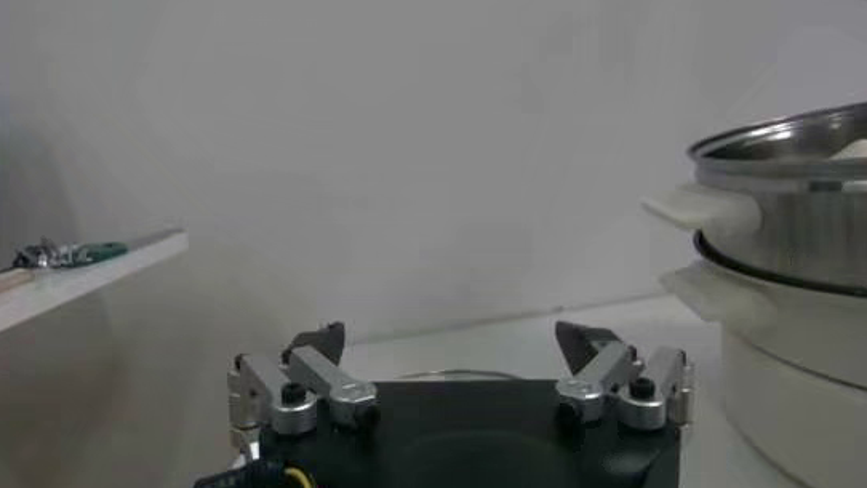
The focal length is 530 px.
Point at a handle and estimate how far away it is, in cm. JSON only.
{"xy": [719, 212], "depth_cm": 32.0}
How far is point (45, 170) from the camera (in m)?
0.754
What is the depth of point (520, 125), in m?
0.674
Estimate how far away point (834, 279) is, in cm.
28.2
